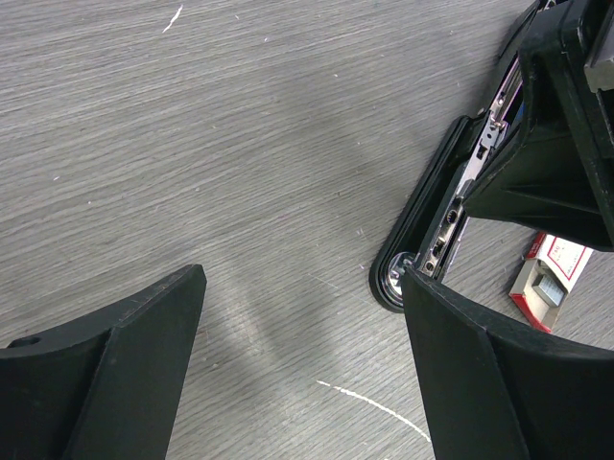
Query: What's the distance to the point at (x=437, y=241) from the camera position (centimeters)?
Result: 22.5 cm
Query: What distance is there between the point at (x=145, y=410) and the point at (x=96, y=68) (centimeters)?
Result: 21.2 cm
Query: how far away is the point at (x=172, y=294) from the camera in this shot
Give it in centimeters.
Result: 11.4 cm
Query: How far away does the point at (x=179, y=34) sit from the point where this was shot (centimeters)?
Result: 24.4 cm
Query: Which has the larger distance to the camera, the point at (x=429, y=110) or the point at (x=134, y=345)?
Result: the point at (x=429, y=110)
